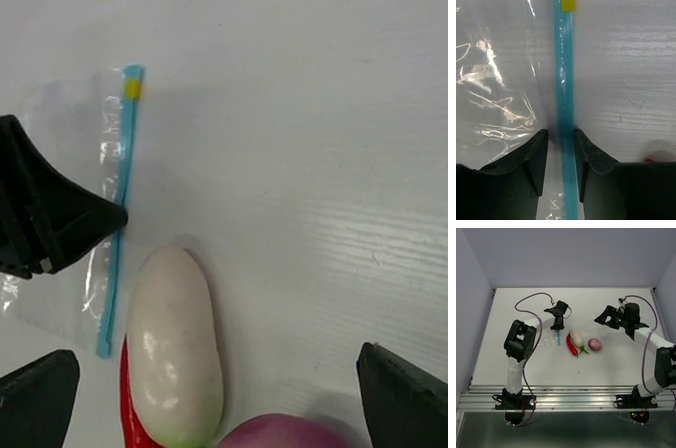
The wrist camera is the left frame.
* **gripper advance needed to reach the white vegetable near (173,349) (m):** 0.077
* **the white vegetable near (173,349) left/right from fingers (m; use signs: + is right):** -0.029
